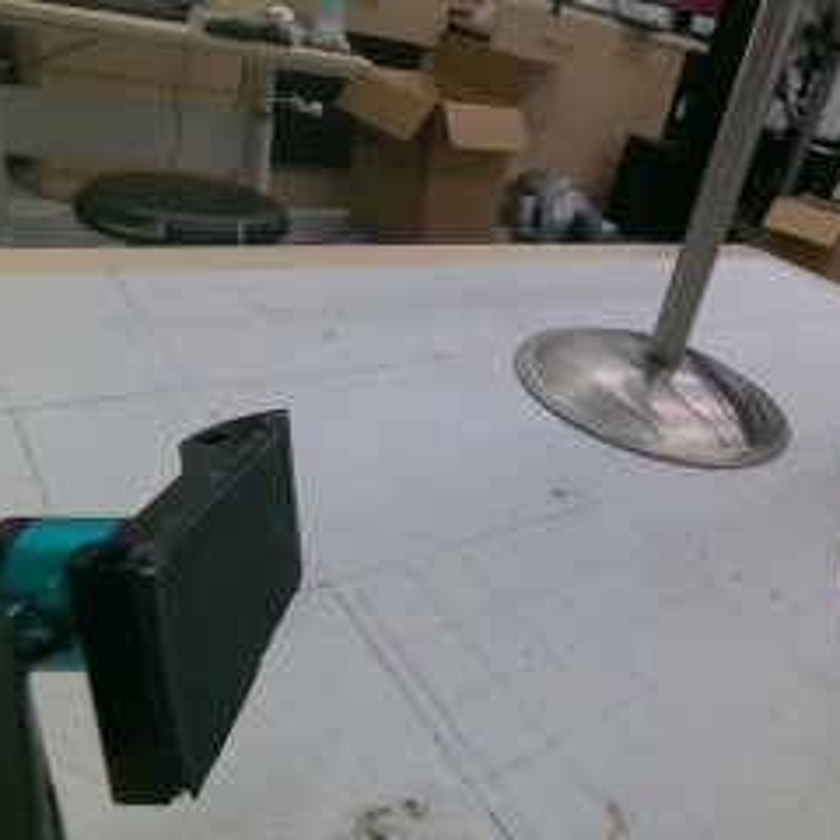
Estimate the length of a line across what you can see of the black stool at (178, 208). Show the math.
True span ≈ 29.5 cm
Edges: (75, 208), (281, 208)
Span in the image = 281 - 75 = 206 px
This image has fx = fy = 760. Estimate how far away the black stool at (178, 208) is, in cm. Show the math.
Distance = focal length × true span / span in the image = 760 × 29.5 / 206 = 108.8 cm
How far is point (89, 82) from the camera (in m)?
1.93
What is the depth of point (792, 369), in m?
0.49
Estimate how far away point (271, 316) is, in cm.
39.2
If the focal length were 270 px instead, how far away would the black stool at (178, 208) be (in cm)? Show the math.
Distance = focal length × true span / span in the image = 270 × 29.5 / 206 = 38.7 cm
